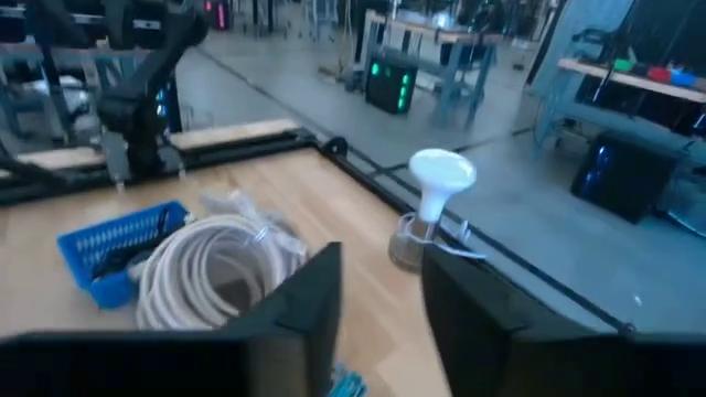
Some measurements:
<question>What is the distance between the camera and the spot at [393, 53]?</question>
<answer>approximately 372 cm</answer>
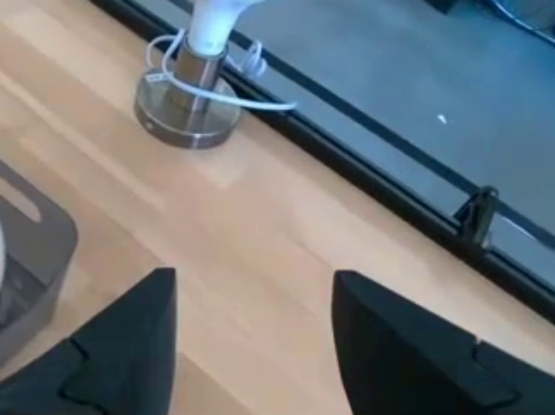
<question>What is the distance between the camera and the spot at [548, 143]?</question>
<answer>approximately 235 cm</answer>
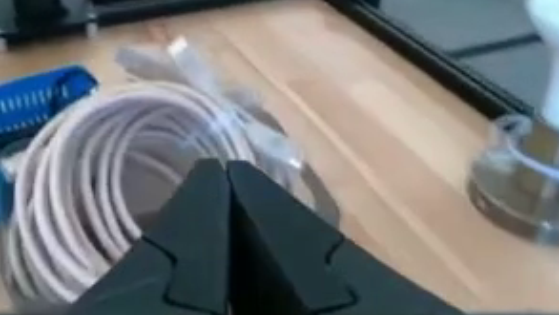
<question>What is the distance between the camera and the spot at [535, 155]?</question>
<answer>approximately 50 cm</answer>
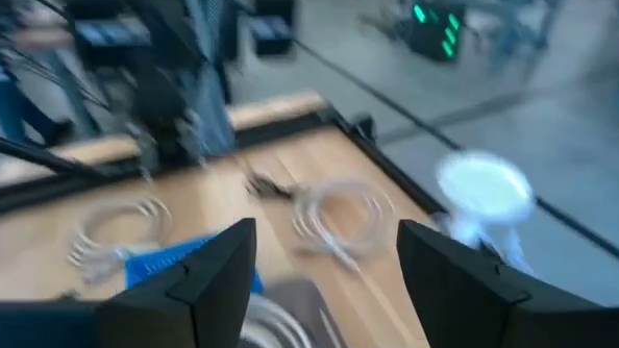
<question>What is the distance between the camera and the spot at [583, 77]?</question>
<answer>approximately 296 cm</answer>
